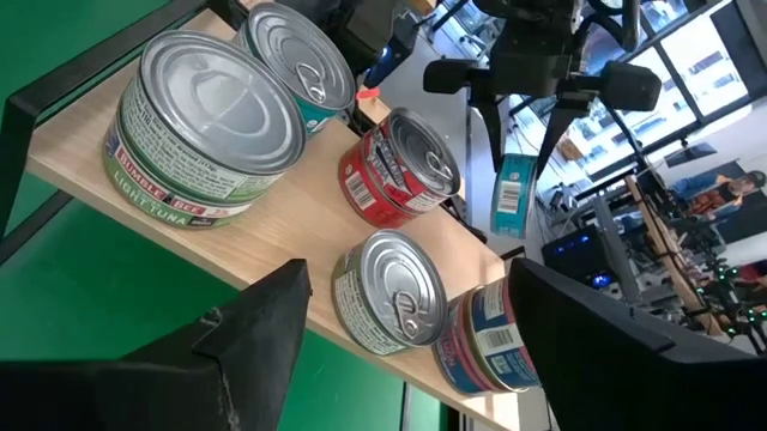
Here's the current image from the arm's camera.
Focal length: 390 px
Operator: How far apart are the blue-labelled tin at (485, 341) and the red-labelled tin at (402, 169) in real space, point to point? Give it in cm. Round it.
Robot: 14 cm
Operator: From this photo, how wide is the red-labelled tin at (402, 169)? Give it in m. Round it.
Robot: 0.08 m
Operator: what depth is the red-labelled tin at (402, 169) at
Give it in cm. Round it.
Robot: 29 cm
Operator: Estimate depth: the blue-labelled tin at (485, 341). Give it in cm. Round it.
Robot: 28 cm
